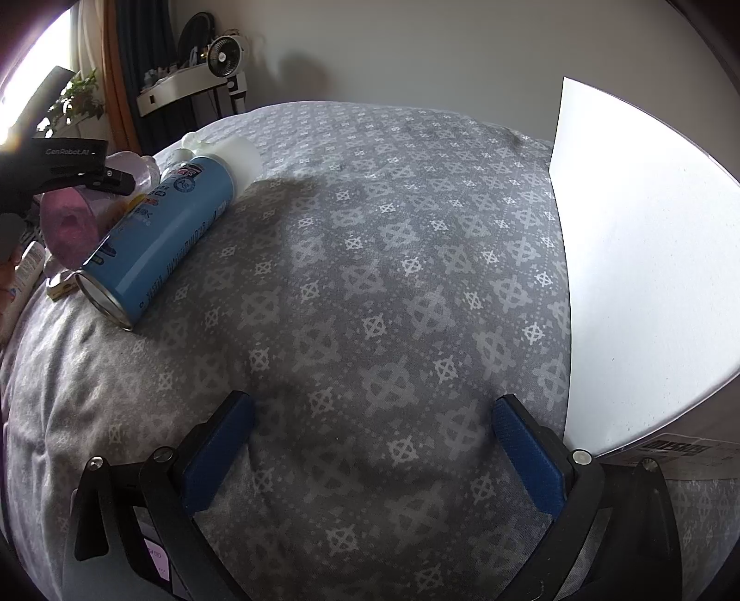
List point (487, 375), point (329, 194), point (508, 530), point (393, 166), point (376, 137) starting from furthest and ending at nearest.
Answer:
point (376, 137), point (393, 166), point (329, 194), point (487, 375), point (508, 530)

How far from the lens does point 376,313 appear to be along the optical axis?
0.13 meters

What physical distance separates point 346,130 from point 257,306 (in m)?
0.28

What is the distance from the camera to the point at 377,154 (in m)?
0.24

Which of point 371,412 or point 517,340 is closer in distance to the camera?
point 371,412

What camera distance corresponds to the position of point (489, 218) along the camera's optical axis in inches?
7.04

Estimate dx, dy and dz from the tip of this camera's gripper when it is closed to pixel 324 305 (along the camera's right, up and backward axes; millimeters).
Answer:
(-23, 40, -4)

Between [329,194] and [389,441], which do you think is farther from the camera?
[329,194]

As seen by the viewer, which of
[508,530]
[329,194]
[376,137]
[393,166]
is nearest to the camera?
[508,530]

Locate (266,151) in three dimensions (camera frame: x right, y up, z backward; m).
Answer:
(-0.121, 0.187, -0.277)

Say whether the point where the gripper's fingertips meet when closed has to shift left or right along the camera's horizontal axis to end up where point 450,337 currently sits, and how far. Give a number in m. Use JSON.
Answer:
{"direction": "right", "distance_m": 0.035}

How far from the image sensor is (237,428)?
0.295 feet

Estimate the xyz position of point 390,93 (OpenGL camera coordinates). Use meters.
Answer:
(0.074, 0.813, -0.824)

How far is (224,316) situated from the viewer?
130 mm

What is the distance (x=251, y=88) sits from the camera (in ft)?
3.39

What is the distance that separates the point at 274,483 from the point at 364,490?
0.03 metres

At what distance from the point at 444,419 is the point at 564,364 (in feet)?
0.23

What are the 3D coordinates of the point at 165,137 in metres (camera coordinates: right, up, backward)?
(-1.301, 1.116, -1.194)

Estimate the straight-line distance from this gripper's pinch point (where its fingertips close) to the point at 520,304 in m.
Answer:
0.09

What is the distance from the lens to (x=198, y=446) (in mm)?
68

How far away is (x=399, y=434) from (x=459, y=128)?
1.131 ft

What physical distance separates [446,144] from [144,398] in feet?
1.09

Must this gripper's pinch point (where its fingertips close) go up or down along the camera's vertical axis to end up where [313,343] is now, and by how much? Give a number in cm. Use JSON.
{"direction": "up", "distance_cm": 2.3}

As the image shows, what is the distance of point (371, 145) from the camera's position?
0.848 feet

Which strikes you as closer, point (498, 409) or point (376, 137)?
point (498, 409)

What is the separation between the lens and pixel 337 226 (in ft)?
0.56

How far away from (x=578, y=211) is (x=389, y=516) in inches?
7.76
